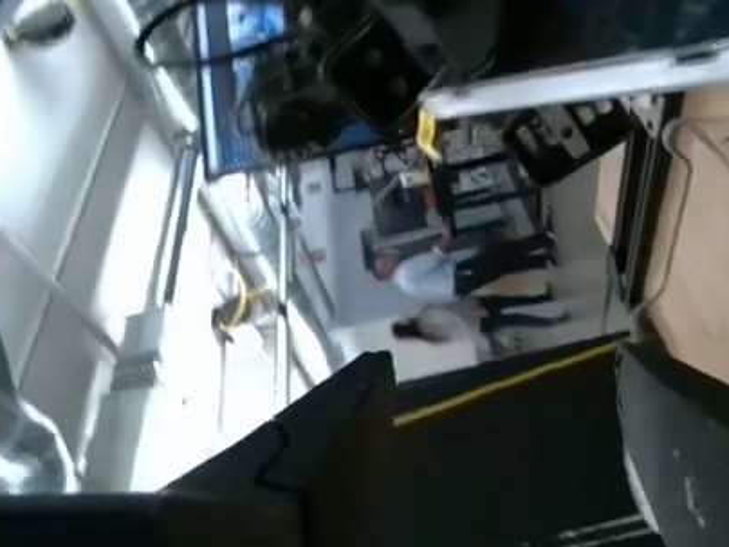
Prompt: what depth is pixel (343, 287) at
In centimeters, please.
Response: 393.9cm

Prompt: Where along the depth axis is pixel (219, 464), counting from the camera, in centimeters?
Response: 6.7cm

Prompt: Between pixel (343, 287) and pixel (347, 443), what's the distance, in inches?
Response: 152.2in

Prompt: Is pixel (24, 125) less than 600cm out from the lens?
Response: Yes

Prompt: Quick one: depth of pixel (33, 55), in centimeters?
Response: 288.6cm

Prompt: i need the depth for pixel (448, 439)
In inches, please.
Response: 50.4in

